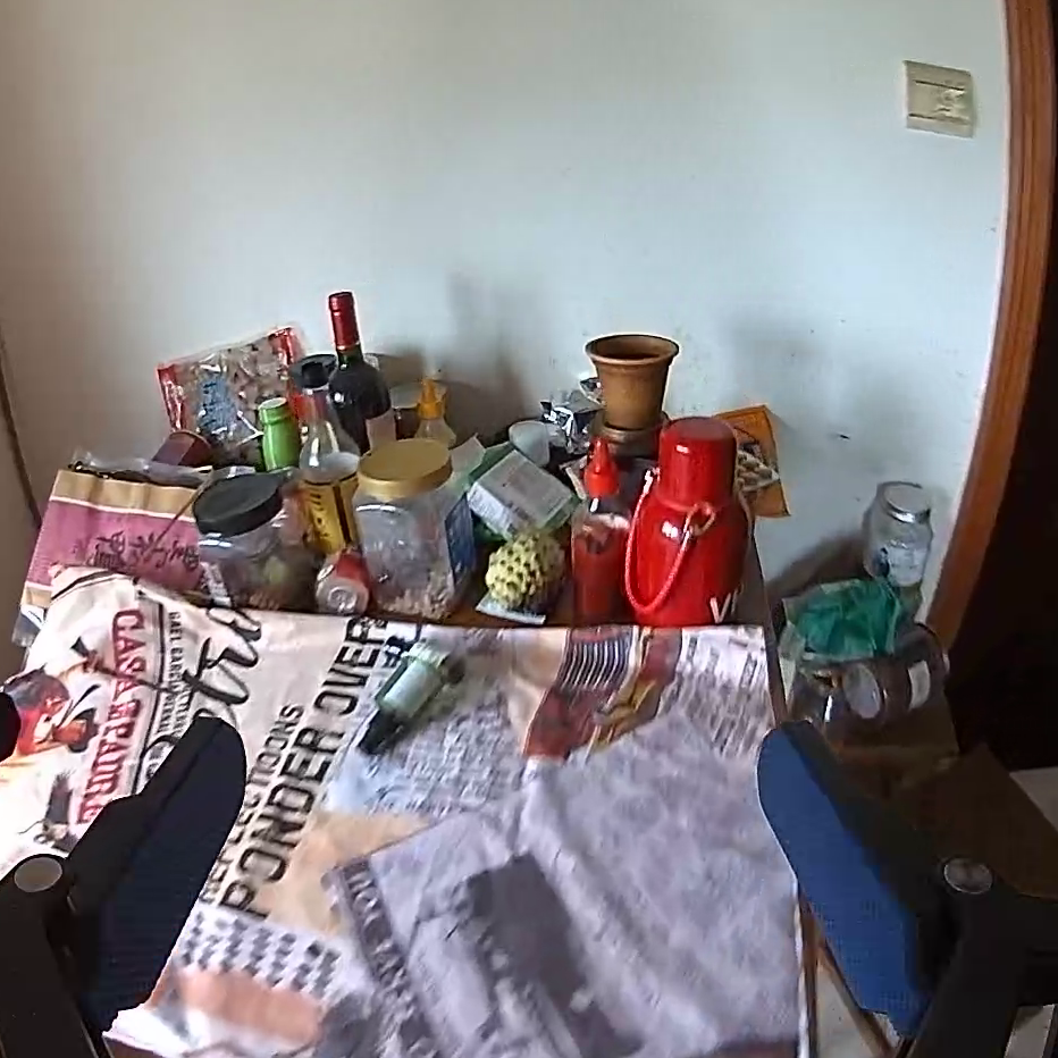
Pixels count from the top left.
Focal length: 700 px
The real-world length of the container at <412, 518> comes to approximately 17 cm.
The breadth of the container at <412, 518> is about 11 cm.
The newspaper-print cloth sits 40 cm from the camera.
